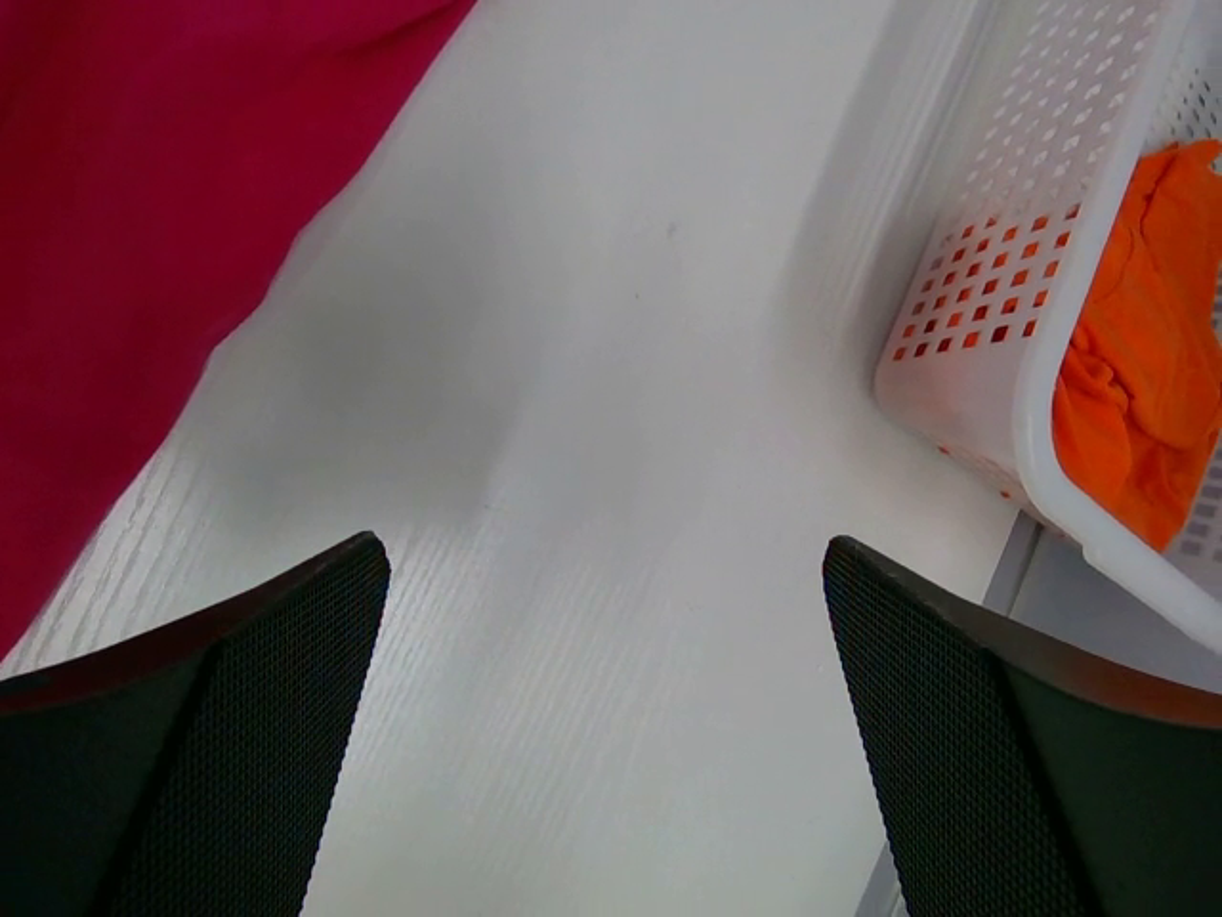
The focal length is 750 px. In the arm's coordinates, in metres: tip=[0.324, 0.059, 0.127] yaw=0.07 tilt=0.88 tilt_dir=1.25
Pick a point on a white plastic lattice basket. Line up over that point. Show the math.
White plastic lattice basket: at (1096, 81)
Spot straight below the gripper: (465, 487)
Offset right in the picture ≈ 0.191 m
Offset up in the picture ≈ 0.135 m
Picture right, in the arm's axes = (cos(yaw), sin(yaw)) = (cos(0.07), sin(0.07)) = (0.998, 0.070)
Picture up, in the arm's axes = (-sin(yaw), cos(yaw)) = (-0.070, 0.998)
Move = offset right × picture right + offset up × picture up = 0.191 × (0.998, 0.070) + 0.135 × (-0.070, 0.998) = (0.181, 0.148) m
Target = tip + move = (0.324, 0.059) + (0.181, 0.148) = (0.505, 0.207) m
Distance to move = √(0.181² + 0.148²) = 0.234 m
Lined up already (within 0.02 m)? 0.234 ≥ 0.02, so no
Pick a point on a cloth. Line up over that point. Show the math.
Cloth: at (180, 132)
Spot straight below the gripper: (465, 487)
Offset right in the picture ≈ -0.079 m
Offset up in the picture ≈ 0.099 m
Picture right, in the arm's axes = (cos(yaw), sin(yaw)) = (cos(0.07), sin(0.07)) = (0.998, 0.070)
Picture up, in the arm's axes = (-sin(yaw), cos(yaw)) = (-0.070, 0.998)
Move = offset right × picture right + offset up × picture up = -0.079 × (0.998, 0.070) + 0.099 × (-0.070, 0.998) = (-0.086, 0.093) m
Target = tip + move = (0.324, 0.059) + (-0.086, 0.093) = (0.238, 0.152) m
Distance to move = √((-0.086)² + 0.093²) = 0.127 m
Lined up already (within 0.02 m)? 0.127 ≥ 0.02, so no
